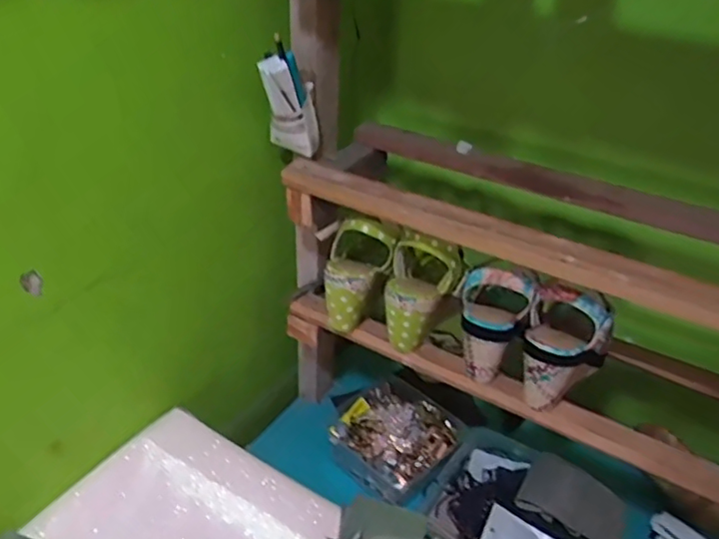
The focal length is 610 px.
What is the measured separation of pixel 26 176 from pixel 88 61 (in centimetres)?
11.8

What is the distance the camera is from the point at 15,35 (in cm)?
48.1

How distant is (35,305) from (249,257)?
317 mm

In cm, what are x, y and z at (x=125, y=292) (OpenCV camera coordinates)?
(-27.4, 2.7, 71.4)

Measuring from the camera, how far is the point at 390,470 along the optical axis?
83.8cm

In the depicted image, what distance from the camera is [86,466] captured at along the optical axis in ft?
2.30

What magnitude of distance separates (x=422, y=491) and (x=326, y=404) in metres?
0.24

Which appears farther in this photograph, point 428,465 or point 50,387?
point 428,465

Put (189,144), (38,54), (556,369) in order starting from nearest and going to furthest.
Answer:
(38,54) → (556,369) → (189,144)

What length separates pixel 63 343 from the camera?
0.63 metres

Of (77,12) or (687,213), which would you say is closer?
(77,12)

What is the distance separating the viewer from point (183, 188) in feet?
2.41

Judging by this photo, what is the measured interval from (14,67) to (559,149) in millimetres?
702

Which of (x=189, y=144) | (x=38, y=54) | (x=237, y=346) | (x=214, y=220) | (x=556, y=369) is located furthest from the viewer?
(x=237, y=346)

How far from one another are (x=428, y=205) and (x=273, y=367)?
1.446 ft

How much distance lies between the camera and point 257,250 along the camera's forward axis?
2.820 ft

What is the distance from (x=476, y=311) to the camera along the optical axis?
678 mm

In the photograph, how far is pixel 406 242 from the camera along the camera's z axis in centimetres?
71.8

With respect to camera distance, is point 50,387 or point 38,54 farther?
point 50,387

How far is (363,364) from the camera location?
1030 millimetres

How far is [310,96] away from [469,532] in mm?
567

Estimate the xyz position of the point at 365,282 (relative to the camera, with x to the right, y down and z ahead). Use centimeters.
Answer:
(0.8, 1.6, 72.1)

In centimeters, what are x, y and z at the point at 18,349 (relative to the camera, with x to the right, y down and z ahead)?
(-32.6, 7.7, 58.4)
